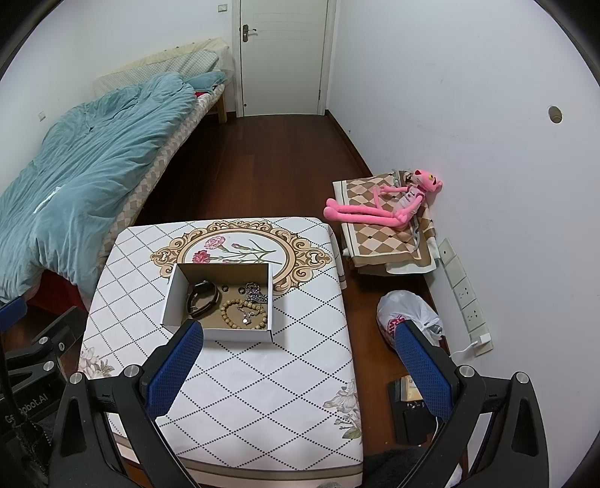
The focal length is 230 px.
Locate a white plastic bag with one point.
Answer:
(407, 315)

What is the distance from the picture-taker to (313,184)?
1363mm

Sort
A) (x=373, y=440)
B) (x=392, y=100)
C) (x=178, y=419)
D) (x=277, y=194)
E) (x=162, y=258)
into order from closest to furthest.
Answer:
(x=178, y=419)
(x=162, y=258)
(x=373, y=440)
(x=392, y=100)
(x=277, y=194)

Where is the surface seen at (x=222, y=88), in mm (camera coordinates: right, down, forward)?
(-629, -1386, 1485)

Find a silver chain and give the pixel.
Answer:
(256,293)

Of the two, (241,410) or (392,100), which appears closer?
(241,410)

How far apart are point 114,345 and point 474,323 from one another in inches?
38.60

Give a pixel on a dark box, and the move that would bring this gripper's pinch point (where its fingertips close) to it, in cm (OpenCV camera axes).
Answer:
(411, 413), offset (39.3, 51.6, 47.0)

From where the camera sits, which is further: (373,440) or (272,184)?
(272,184)

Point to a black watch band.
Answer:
(201, 297)

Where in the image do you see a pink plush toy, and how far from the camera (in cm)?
(386, 207), 93.6 cm

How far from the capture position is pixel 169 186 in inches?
51.68

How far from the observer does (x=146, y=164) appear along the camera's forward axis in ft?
2.137

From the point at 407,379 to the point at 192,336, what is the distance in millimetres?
796

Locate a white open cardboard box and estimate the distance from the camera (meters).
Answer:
(240,335), 0.334 meters

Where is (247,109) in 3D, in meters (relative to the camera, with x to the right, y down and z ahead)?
(-0.526, -1.499, 1.999)

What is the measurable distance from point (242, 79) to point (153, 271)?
2.158m

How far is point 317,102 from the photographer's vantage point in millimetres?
2013

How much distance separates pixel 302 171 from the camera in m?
1.439

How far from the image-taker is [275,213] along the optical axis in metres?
1.194

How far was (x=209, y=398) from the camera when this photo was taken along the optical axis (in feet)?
0.996

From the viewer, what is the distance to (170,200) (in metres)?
1.232

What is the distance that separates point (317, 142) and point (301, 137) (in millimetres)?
155
